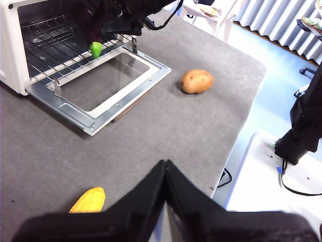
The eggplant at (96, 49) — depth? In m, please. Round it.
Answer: 0.51 metres
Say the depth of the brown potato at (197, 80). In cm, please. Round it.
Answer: 58 centimetres
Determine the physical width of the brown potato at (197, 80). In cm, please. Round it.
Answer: 6 centimetres
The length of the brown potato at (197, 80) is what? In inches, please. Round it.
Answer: 3 inches
